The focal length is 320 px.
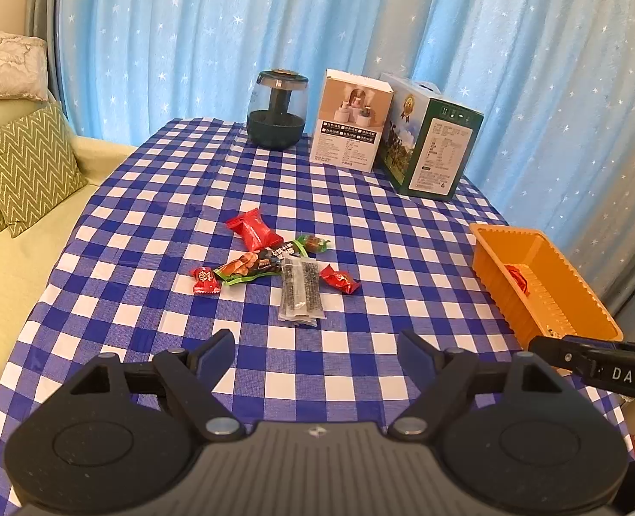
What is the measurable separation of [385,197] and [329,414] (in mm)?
420

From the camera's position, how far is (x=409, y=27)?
1.990 feet

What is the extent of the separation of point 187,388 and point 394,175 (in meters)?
0.615

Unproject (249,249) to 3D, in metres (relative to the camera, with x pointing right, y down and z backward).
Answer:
(-0.085, -0.011, -0.393)

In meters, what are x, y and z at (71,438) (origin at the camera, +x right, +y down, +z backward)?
(-0.052, 0.038, -0.044)

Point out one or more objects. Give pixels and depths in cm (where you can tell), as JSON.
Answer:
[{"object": "red packet", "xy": [251, 230], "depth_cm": 39.7}, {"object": "white box", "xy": [351, 120], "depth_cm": 58.5}, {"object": "green box", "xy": [428, 140], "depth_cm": 53.2}, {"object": "blue-checked cloth", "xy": [154, 225], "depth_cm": 39.8}, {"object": "dark glass jar", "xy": [276, 110]}]

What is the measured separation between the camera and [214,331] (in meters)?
0.304

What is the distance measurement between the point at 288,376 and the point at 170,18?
3.425 feet

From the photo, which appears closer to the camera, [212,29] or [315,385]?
[315,385]

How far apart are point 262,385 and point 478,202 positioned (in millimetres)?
628

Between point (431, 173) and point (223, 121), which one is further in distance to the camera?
point (223, 121)

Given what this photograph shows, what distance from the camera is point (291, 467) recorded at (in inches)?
1.93

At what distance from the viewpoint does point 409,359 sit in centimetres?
11.7

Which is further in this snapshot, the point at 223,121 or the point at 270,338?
the point at 223,121

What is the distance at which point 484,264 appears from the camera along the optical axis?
0.433 meters

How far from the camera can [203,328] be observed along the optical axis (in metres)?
0.304

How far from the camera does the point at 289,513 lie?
0.126 feet

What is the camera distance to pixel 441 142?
0.536 m
